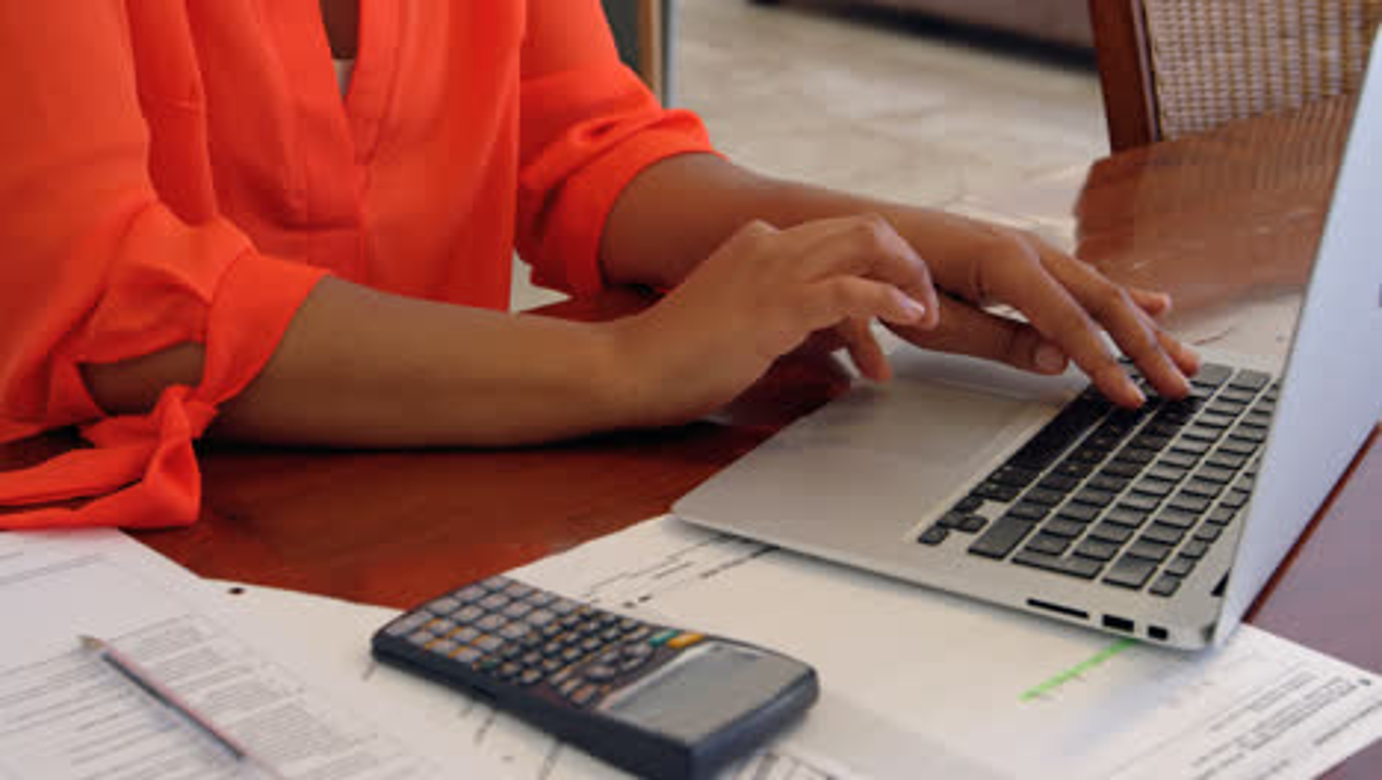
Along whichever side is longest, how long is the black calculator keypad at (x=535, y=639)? I'd say 0.106 m.
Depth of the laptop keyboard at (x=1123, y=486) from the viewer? 0.975 m or so.
